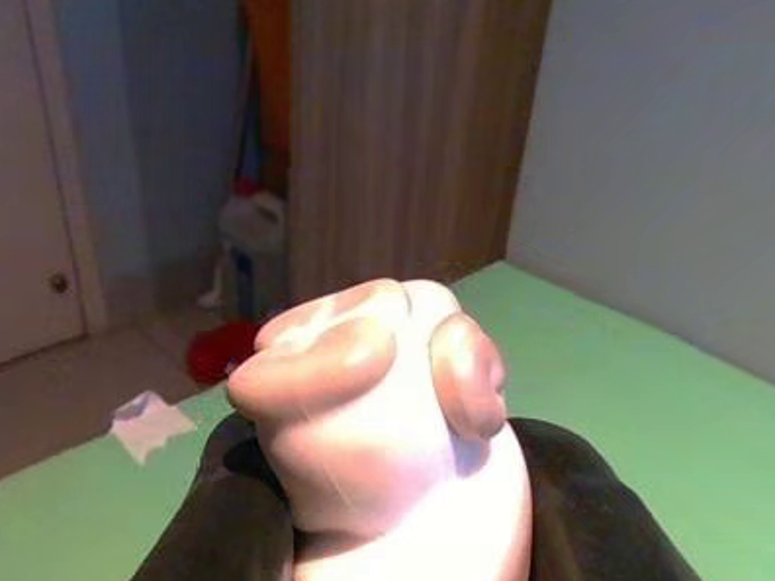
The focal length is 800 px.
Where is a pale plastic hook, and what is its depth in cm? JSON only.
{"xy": [380, 566], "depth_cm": 7.2}
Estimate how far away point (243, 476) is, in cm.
7.8
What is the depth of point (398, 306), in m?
0.079
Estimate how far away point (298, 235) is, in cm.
115.9
